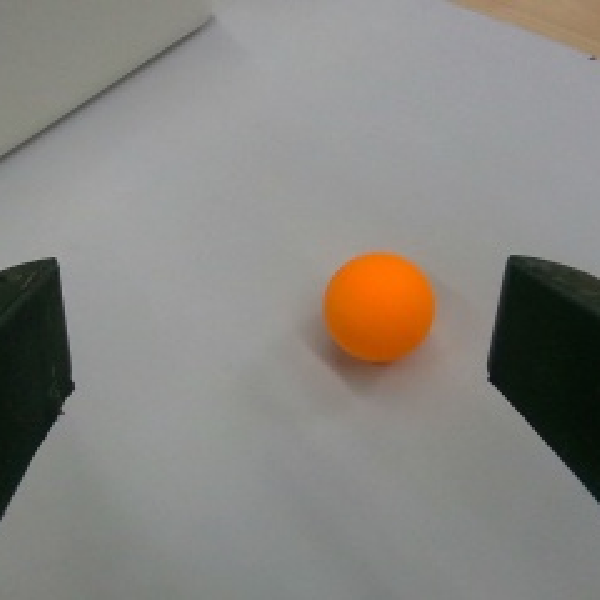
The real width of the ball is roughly 4.0 centimetres.
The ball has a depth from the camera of 19.1 centimetres.
